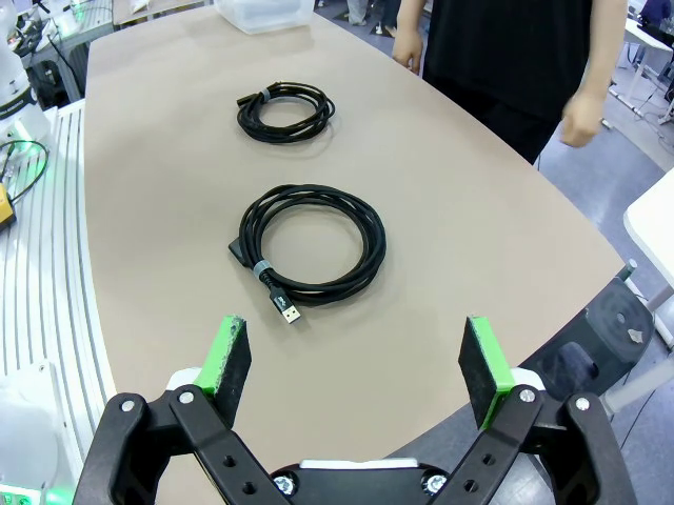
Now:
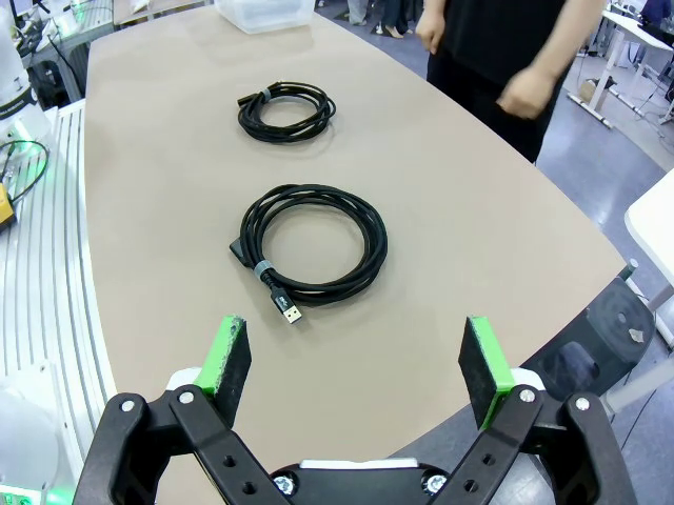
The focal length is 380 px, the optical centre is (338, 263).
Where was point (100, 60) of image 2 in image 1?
[100, 60]
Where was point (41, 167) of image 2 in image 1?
[41, 167]
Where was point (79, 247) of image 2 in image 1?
[79, 248]
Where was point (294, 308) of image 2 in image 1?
[293, 308]
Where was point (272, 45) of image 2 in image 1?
[271, 46]
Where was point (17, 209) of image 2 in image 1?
[16, 209]
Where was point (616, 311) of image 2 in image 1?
[615, 312]
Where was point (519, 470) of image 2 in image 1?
[518, 470]
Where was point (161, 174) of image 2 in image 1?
[161, 174]
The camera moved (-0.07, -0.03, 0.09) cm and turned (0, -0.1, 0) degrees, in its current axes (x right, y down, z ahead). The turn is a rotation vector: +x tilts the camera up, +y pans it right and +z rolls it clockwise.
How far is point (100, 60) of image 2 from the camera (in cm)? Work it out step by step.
In image 1: (100, 60)
Lens distortion: too large to triangulate
Depth ≈ 69.8 cm
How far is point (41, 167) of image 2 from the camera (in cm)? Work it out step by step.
In image 1: (41, 167)
Lens distortion: too large to triangulate
Depth ≈ 68.2 cm
